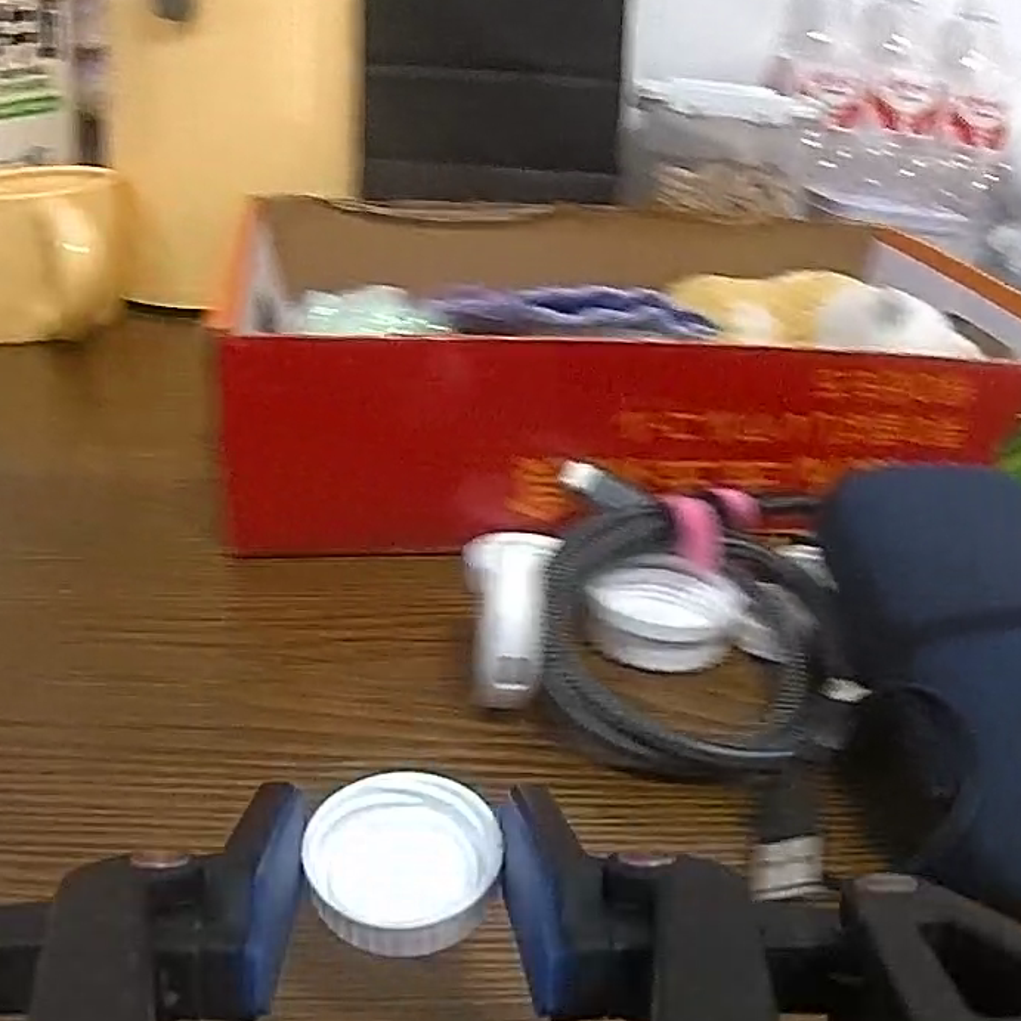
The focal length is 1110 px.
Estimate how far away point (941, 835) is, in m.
0.20
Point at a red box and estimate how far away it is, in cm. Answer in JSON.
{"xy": [352, 442], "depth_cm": 31.9}
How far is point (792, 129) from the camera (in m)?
0.62
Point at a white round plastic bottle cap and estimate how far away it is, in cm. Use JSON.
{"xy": [664, 615], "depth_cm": 28.2}
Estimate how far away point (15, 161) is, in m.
0.61
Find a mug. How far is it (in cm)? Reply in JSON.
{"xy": [24, 235], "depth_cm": 49.2}
